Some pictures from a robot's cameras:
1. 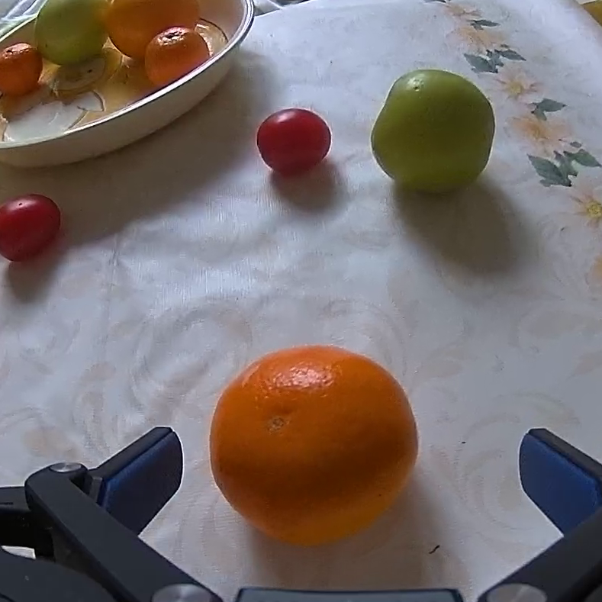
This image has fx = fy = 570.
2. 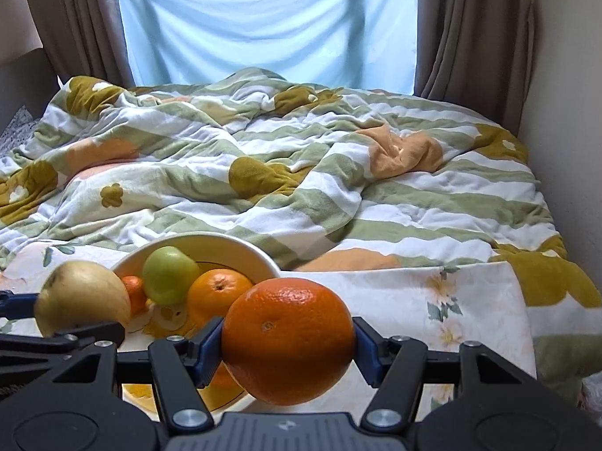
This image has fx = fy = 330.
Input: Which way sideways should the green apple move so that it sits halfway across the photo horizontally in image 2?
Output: right
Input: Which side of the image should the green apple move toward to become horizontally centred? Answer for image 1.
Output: left
